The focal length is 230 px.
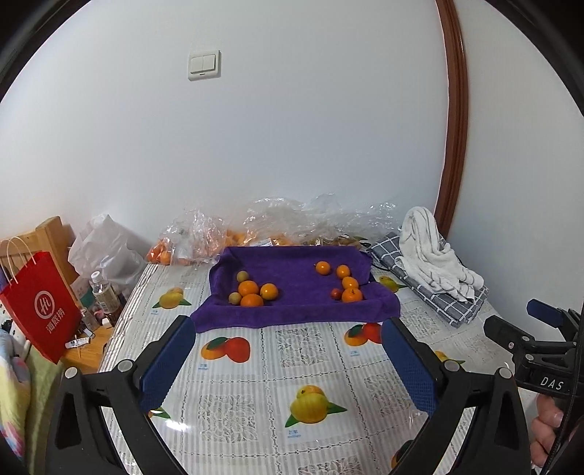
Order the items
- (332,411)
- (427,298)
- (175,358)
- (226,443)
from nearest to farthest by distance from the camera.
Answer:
(175,358), (226,443), (332,411), (427,298)

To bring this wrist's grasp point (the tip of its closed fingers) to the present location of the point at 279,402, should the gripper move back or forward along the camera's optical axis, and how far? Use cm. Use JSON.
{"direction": "forward", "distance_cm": 13.3}

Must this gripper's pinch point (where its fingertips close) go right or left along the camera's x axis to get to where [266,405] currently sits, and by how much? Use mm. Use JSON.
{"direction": "left", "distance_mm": 30}

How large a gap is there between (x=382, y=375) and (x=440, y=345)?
0.144 meters

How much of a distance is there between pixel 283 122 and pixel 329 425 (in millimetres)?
643

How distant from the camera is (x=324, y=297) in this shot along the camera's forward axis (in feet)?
1.478

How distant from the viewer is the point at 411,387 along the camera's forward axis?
0.071 m

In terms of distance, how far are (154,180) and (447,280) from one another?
80.9 cm

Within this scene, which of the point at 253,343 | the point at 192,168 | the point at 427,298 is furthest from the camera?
the point at 192,168

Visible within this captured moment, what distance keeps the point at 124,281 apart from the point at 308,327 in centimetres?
54.7

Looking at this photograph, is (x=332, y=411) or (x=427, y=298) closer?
(x=332, y=411)

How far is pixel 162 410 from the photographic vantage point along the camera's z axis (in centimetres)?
22.5

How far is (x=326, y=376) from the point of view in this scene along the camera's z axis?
303 mm

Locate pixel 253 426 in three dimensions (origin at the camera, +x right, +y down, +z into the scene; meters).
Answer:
(-0.047, 0.226, 0.228)

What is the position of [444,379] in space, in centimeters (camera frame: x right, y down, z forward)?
(5.7, 4.6, 5.8)

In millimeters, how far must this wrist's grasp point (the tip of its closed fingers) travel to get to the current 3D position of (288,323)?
274

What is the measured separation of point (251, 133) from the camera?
52.3cm

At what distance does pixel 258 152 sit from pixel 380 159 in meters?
0.359

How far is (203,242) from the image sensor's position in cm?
52.6

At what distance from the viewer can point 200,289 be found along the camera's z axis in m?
0.458

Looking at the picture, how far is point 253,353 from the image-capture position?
0.337 meters

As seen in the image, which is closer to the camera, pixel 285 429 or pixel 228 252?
pixel 285 429

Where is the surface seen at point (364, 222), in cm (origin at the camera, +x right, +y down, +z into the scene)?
(19.6, -8.1, 55.3)

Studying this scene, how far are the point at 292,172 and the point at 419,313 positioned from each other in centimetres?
47.6

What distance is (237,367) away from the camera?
31.1 centimetres

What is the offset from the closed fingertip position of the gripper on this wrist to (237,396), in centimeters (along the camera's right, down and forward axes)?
(-7.3, 16.8, 13.6)

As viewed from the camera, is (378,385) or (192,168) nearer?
(378,385)
